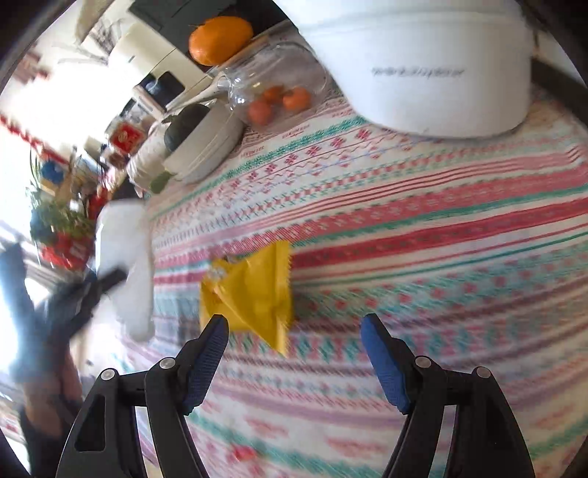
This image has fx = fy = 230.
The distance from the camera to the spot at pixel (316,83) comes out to 22.6 cm.
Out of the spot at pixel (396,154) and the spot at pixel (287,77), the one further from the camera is the spot at pixel (287,77).
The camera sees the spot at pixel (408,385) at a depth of 6.2 cm.
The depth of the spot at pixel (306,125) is 24.3 cm.
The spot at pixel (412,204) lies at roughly 14.2 cm from the camera.
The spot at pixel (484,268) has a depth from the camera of 10.0 cm.
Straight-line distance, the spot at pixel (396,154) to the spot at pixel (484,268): 11.5 cm.
